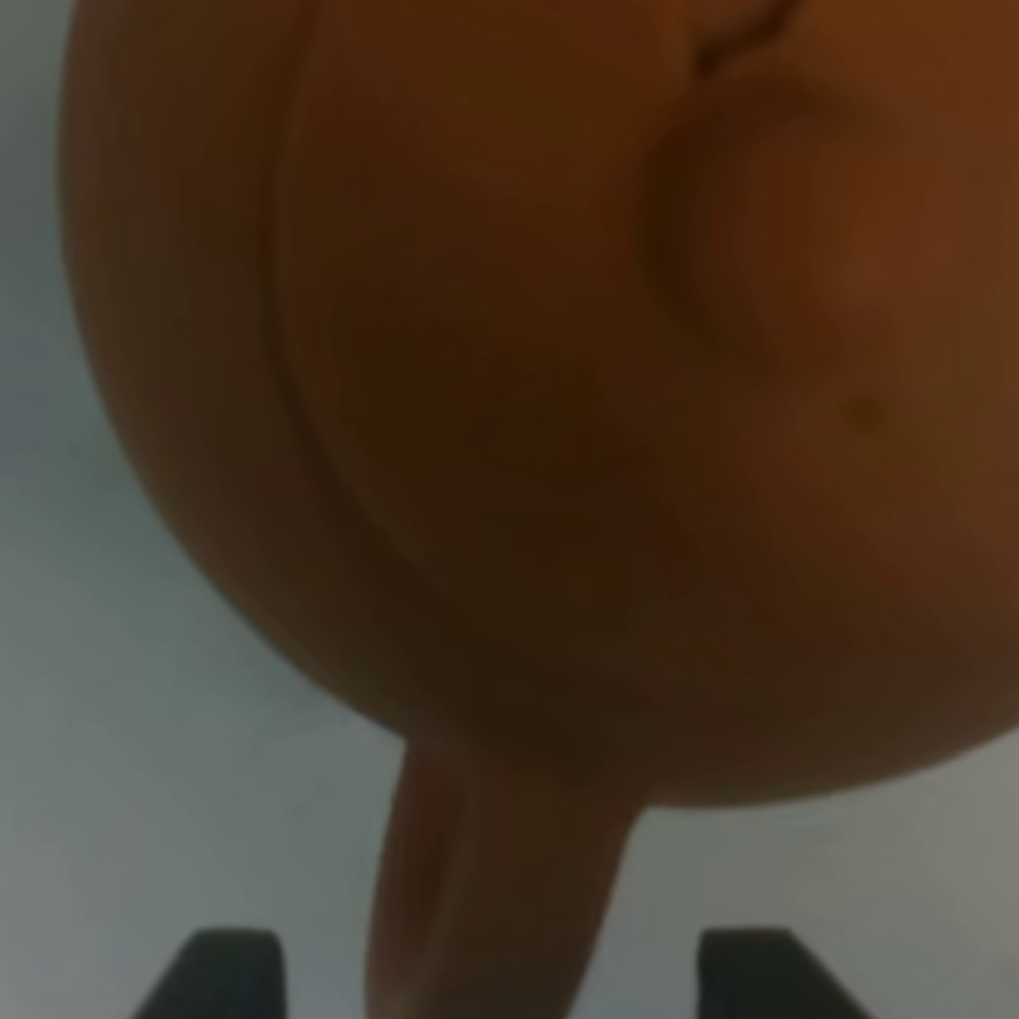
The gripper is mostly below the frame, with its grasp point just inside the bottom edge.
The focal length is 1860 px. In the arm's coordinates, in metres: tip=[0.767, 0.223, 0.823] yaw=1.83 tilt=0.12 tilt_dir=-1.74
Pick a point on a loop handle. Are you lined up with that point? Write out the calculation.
Loop handle: pixel (472, 952)
Going straight down, the gripper lands at: (518, 927)
Error right in the image ≈ -0.003 m
Error up in the image ≈ -0.002 m
Image right, in the arm's axes = (cos(yaw), sin(yaw)) = (cos(1.83), sin(1.83)) = (-0.256, 0.967)
Image up, in the arm's axes = (-sin(yaw), cos(yaw)) = (-0.967, -0.256)
Move = error right × image right + error up × image up = -0.003 × (-0.256, 0.967) + (-0.002) × (-0.967, -0.256) = (0.003, -0.002) m
Goal = tip + move = (0.767, 0.223) + (0.003, -0.002) = (0.770, 0.221) m
Length of the move = √(0.003² + (-0.002)²) = 0.004 m
Lined up (within 0.02 m)? 0.004 < 0.02, so yes
